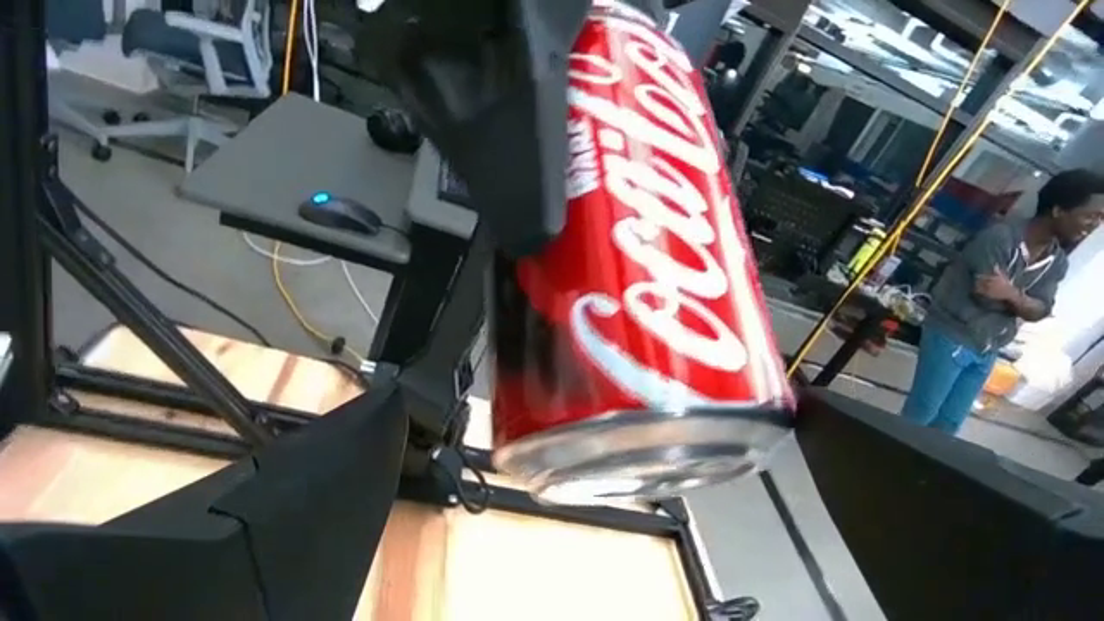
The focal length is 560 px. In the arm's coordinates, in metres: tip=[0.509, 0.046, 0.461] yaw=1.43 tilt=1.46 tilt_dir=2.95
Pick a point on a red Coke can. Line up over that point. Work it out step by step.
Red Coke can: at (647, 259)
Spot straight below the gripper: (616, 404)
Error right in the image: about -0.006 m, after correcting for the viewing angle (in raw pixels, the point is right of the landing spot)
Error up in the image: about 0.006 m
Image right, in the arm's axes = (cos(yaw), sin(yaw)) = (cos(1.43), sin(1.43)) = (0.140, 0.990)
Image up, in the arm's axes = (-sin(yaw), cos(yaw)) = (-0.990, 0.140)
Move = error right * image right + error up * image up = -0.006 * (0.140, 0.990) + 0.006 * (-0.990, 0.140) = (-0.007, -0.005) m
Goal = tip + move = (0.509, 0.046) + (-0.007, -0.005) = (0.502, 0.041) m
Distance to move = sqrt((-0.007)^2 + (-0.005)^2) = 0.009 m
Lined up before the move (within 0.02 m)? 0.009 < 0.02, so yes
